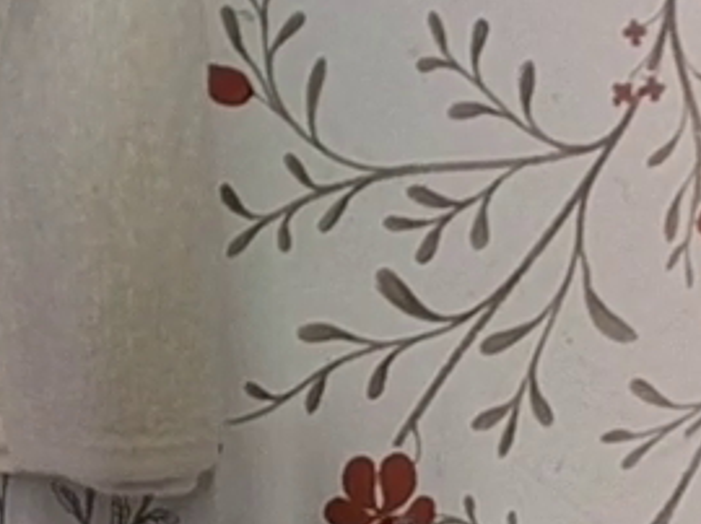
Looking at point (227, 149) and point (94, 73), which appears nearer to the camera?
point (94, 73)

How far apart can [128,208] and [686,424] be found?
0.097 metres

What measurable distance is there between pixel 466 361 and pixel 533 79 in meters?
0.049

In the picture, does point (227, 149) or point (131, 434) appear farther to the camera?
point (227, 149)

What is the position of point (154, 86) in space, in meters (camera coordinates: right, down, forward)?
(-0.032, -0.029, 0.140)

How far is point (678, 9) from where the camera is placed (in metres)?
0.145

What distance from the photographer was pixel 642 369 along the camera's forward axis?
0.466ft

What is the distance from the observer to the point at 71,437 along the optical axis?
13.2 cm

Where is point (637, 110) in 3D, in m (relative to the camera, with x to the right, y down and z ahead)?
(0.050, -0.024, 0.145)

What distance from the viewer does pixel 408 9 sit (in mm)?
157

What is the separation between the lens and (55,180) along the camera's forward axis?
0.134 m

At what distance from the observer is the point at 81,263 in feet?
0.432

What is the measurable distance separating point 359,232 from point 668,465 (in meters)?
0.067

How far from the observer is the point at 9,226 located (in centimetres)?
13.9

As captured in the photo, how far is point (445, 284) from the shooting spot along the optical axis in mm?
151

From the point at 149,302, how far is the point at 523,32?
79mm

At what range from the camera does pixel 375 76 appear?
0.158 m

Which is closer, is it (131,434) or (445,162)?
(131,434)

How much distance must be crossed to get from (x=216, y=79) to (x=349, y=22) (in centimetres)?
2.8

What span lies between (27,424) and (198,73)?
67 millimetres

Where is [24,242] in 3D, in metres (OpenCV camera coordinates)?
(-0.052, -0.002, 0.137)
